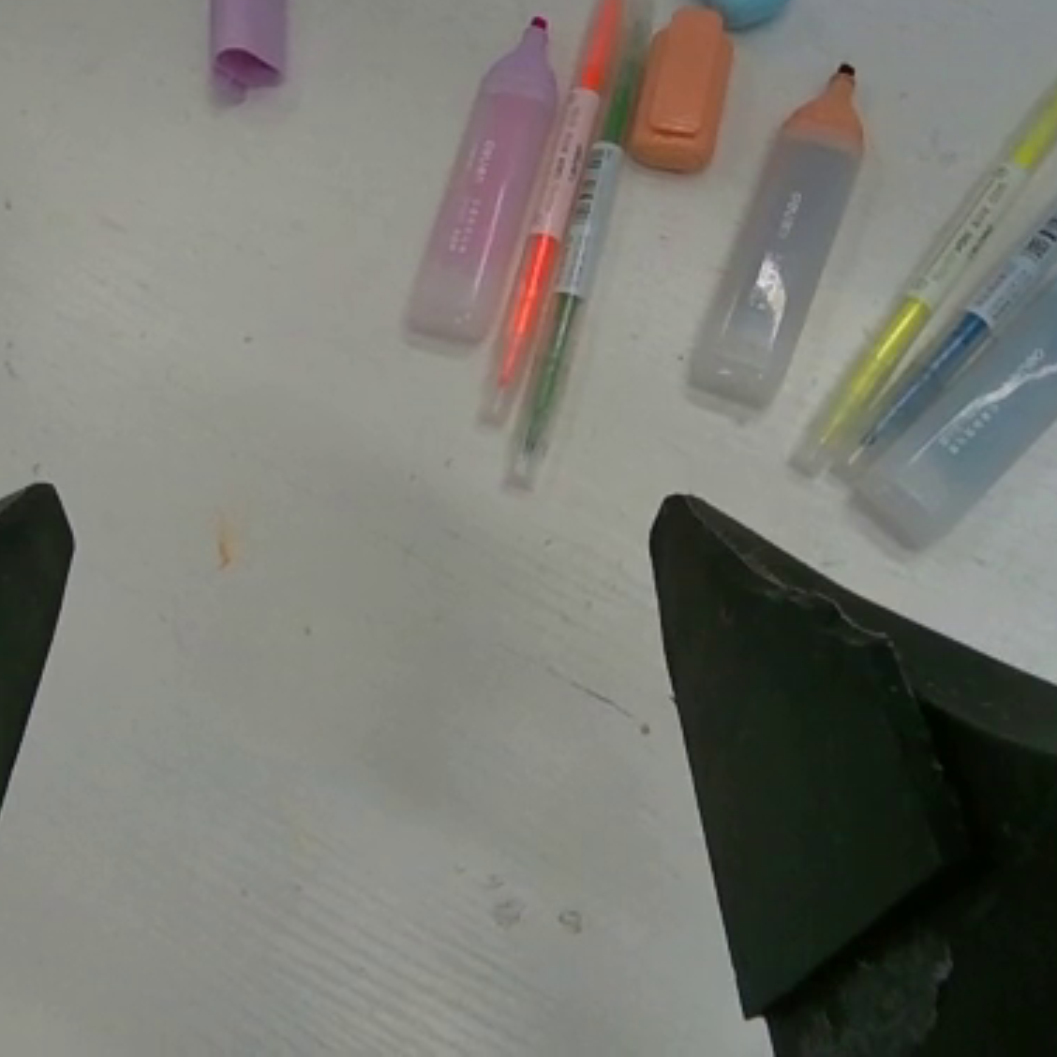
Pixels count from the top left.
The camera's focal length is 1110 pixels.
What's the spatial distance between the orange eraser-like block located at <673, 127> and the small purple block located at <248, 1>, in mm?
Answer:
I get 136 millimeters.
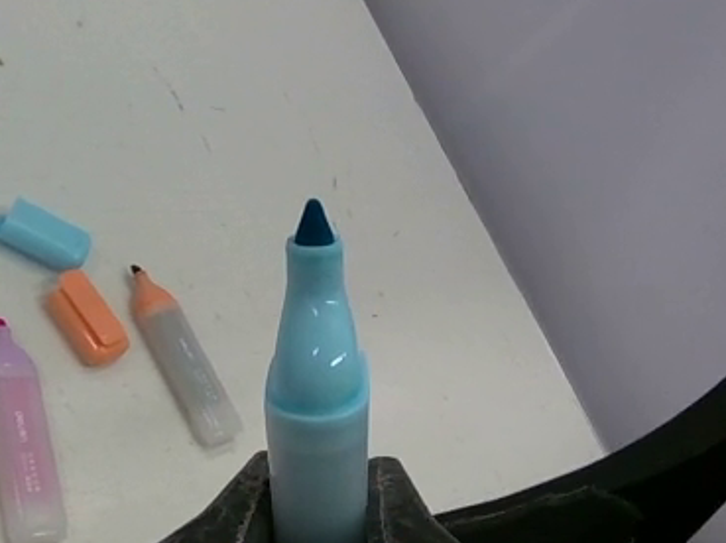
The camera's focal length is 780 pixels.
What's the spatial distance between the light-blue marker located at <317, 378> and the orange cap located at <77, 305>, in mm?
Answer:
I get 291 millimeters.
